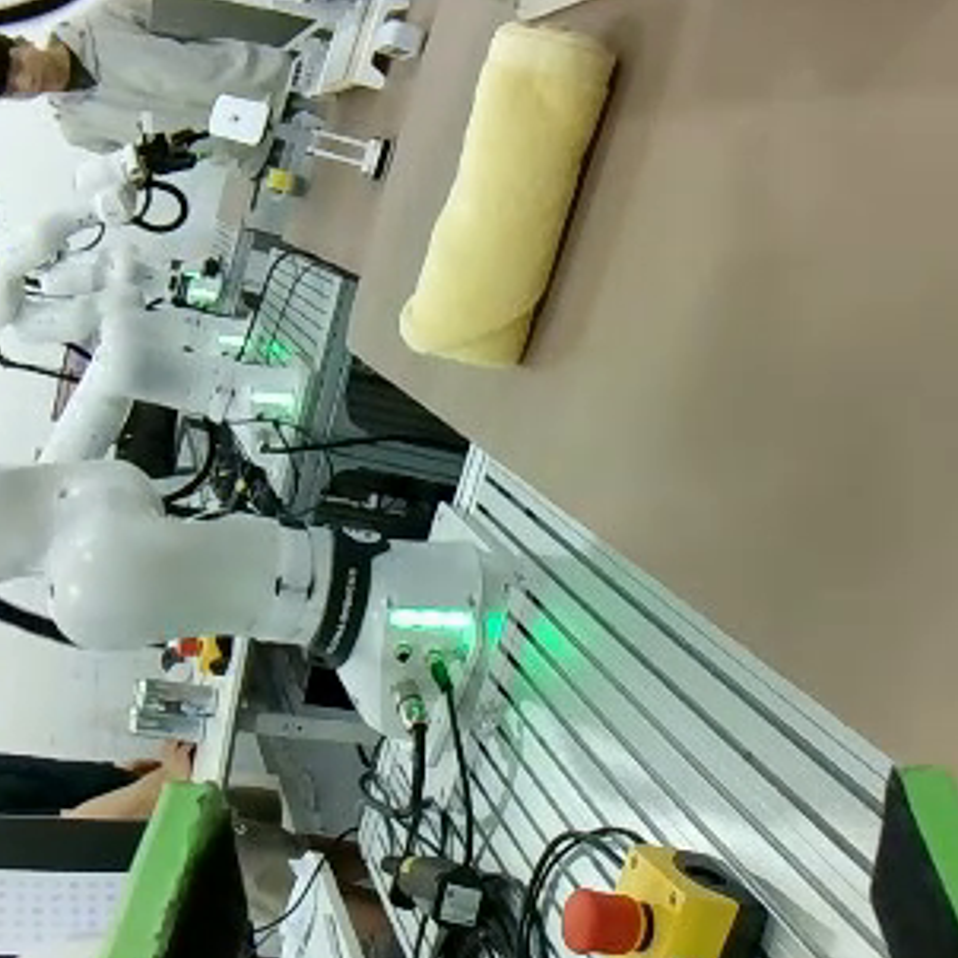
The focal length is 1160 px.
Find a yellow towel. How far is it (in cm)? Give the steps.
Pixel: (540, 99)
Opposite edges: (455, 356), (561, 34)
Size in pixels = sqrt((561 - 455)^2 + (356 - 34)^2) = 339 px
True size ≈ 20.4 cm
Distance = focal length * true size / size in pixels = 1160 * 20.4 / 339 = 69.8 cm
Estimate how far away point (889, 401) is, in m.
0.404
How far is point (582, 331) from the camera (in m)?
0.647
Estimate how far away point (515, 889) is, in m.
0.893
